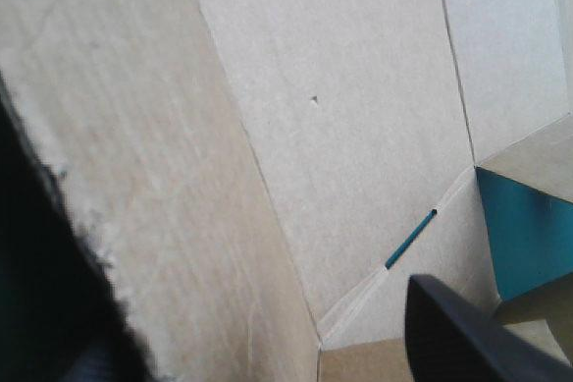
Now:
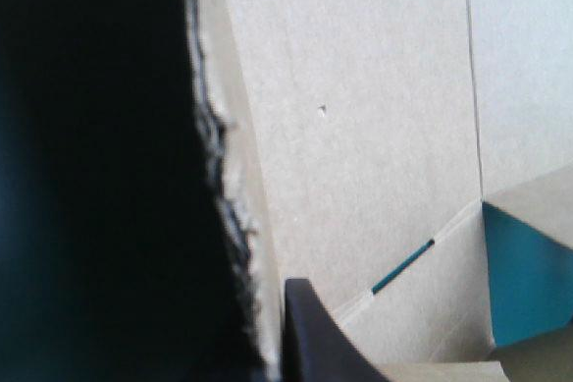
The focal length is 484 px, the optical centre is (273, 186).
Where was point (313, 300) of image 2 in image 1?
on the gripper
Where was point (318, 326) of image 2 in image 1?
on the gripper
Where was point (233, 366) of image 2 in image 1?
on the gripper
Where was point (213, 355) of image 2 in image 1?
on the gripper
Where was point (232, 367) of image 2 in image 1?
on the gripper
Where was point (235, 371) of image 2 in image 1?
on the gripper
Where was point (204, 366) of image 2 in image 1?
on the gripper
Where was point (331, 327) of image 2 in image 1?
on the gripper
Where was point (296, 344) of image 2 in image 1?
on the gripper
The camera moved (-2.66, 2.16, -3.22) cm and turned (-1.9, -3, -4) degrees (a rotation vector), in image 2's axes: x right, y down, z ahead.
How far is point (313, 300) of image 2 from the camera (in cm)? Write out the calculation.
Same point in image 1: it moves with the camera, so can't triangulate
Depth ≈ 10.3 cm
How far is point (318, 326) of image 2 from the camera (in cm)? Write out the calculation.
Same point in image 1: it moves with the camera, so can't triangulate
Depth ≈ 9.1 cm
